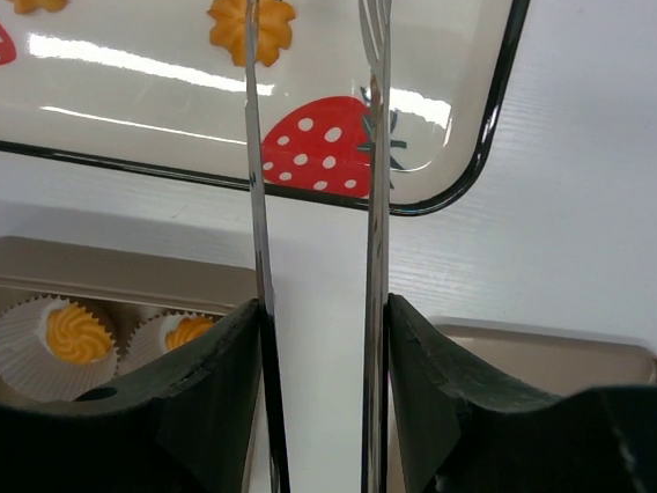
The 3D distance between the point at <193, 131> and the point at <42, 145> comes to 8.6cm.
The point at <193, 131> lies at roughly 25.9cm from the camera.
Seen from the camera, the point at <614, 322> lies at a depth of 30.6cm.
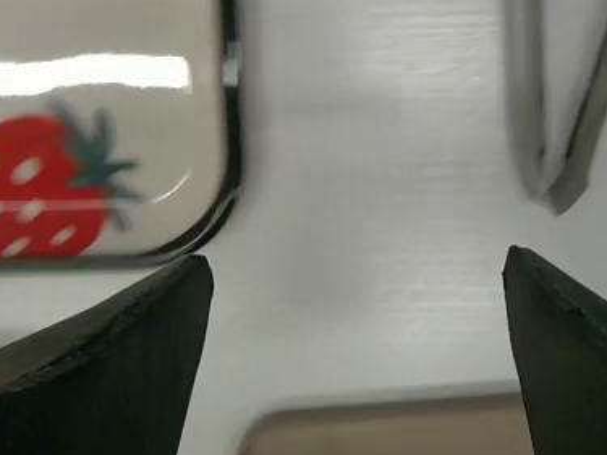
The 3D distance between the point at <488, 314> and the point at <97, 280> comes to 16.7cm.
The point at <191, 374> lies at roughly 14.3cm from the camera.
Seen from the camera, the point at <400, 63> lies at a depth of 25.2cm.
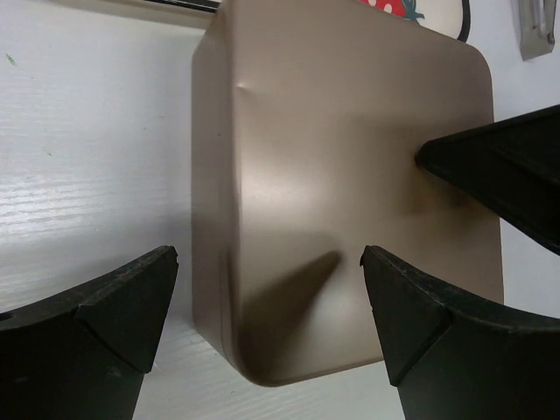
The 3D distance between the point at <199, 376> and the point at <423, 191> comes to 15.9cm.
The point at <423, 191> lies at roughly 18.4cm from the camera.
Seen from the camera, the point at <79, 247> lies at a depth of 16.4cm.
